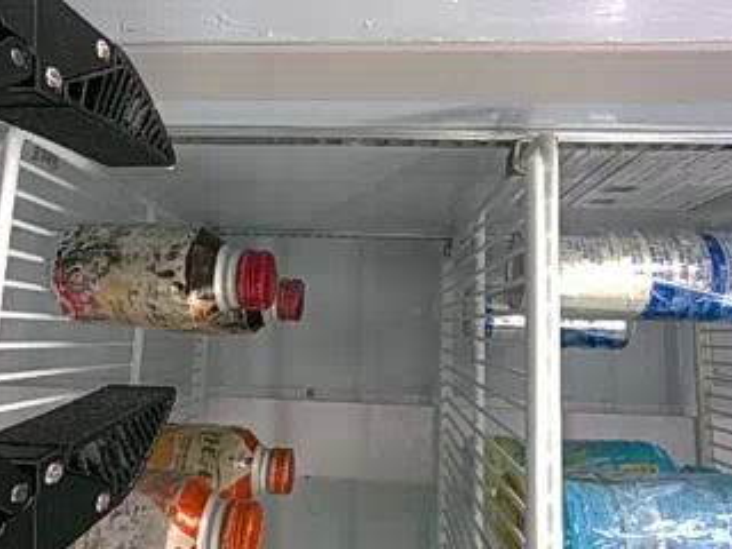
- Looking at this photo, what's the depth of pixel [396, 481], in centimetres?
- Around 55.3 centimetres
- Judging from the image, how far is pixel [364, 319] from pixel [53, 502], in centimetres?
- Around 48.3 centimetres
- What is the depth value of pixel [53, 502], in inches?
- Around 4.2 inches
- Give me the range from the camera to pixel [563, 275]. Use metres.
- Around 0.270 metres
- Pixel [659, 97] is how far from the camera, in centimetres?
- Around 24.0 centimetres
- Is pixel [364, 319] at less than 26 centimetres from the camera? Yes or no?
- No
